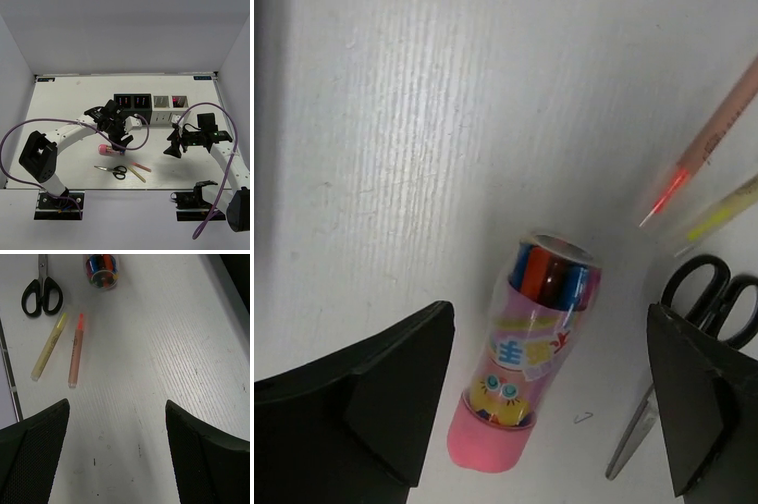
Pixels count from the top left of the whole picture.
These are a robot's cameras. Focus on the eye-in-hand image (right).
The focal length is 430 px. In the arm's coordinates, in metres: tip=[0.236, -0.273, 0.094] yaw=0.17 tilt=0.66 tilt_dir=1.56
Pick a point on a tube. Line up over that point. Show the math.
Tube: at (526, 359)
Spot straight below the gripper: (539, 280)
Offset right in the picture ≈ -0.006 m
Offset up in the picture ≈ -0.037 m
Picture right, in the arm's axes = (cos(yaw), sin(yaw)) = (cos(0.17), sin(0.17)) = (0.986, 0.169)
Picture up, in the arm's axes = (-sin(yaw), cos(yaw)) = (-0.169, 0.986)
Move = offset right × picture right + offset up × picture up = -0.006 × (0.986, 0.169) + (-0.037) × (-0.169, 0.986) = (0.000, -0.037) m
Goal = tip + move = (0.236, -0.273) + (0.000, -0.037) = (0.236, -0.310) m
Length of the move = √(0.000² + (-0.037)²) = 0.037 m
Lined up to begin with (within 0.02 m)? 0.037 ≥ 0.02, so no
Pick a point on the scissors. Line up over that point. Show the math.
Scissors: at (713, 300)
Spot straight below the gripper: (539, 280)
Offset right in the picture ≈ 0.102 m
Offset up in the picture ≈ -0.025 m
Picture right, in the arm's axes = (cos(yaw), sin(yaw)) = (cos(0.17), sin(0.17)) = (0.986, 0.169)
Picture up, in the arm's axes = (-sin(yaw), cos(yaw)) = (-0.169, 0.986)
Move = offset right × picture right + offset up × picture up = 0.102 × (0.986, 0.169) + (-0.025) × (-0.169, 0.986) = (0.105, -0.007) m
Goal = tip + move = (0.236, -0.273) + (0.105, -0.007) = (0.341, -0.280) m
Length of the move = √(0.105² + (-0.007)²) = 0.105 m
Lined up to begin with (within 0.02 m)? 0.105 ≥ 0.02, so no
